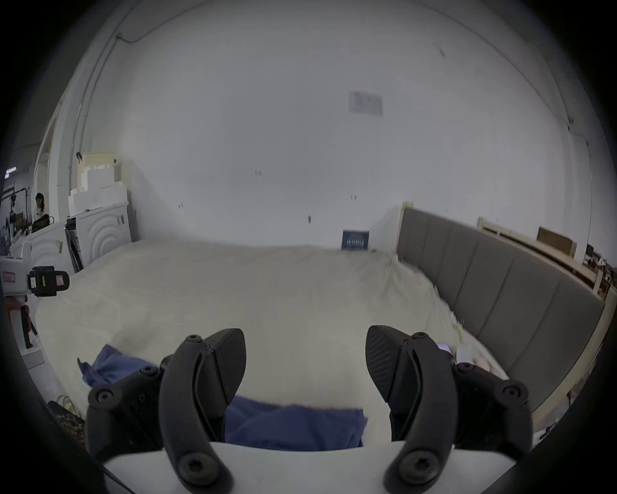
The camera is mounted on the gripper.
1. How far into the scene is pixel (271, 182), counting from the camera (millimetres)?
approximately 1087 mm
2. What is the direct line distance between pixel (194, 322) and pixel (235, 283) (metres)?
approximately 0.255 m
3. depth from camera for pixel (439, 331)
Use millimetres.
approximately 420 mm
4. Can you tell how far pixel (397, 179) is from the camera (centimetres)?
approximately 104.5 cm
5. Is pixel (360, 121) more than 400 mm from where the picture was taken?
yep
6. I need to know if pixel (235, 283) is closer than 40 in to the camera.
yep
